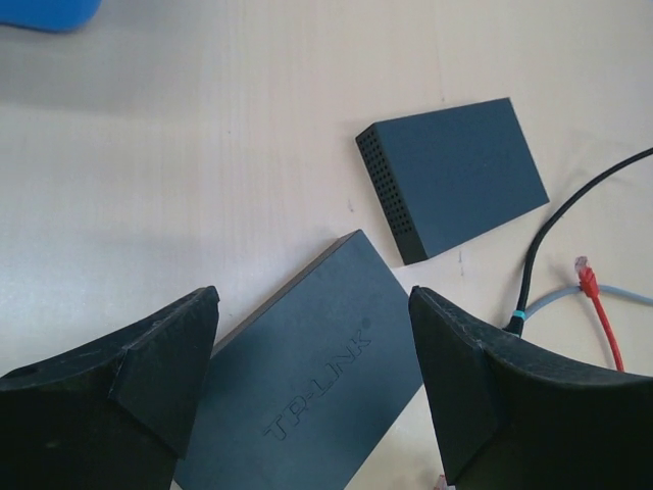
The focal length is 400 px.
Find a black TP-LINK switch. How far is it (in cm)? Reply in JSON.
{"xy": [454, 174], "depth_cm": 29.0}
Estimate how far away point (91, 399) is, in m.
0.072
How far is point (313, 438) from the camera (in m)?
0.202
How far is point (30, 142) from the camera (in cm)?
19.0
